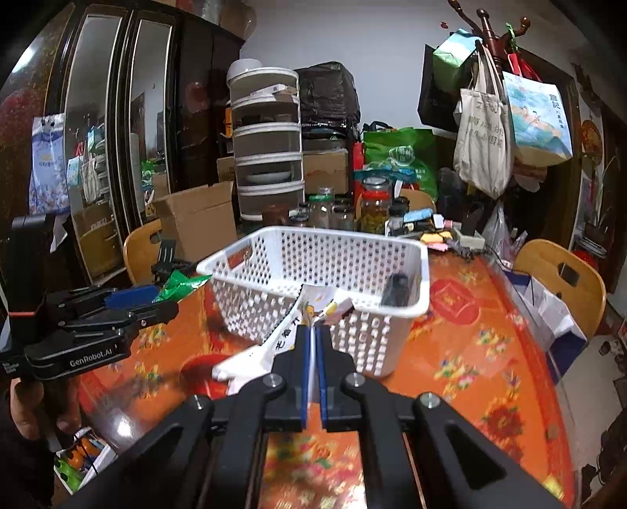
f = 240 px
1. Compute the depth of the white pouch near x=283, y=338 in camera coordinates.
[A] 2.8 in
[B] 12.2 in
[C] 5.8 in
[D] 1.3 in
[C] 5.8 in
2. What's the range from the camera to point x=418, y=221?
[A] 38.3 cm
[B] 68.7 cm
[B] 68.7 cm
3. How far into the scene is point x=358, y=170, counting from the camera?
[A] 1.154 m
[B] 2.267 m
[A] 1.154 m
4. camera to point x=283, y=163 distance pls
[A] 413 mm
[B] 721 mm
[B] 721 mm
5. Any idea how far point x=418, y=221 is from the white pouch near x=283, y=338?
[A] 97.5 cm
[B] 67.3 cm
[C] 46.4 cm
[B] 67.3 cm
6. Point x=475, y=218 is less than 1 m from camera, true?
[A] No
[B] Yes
[B] Yes
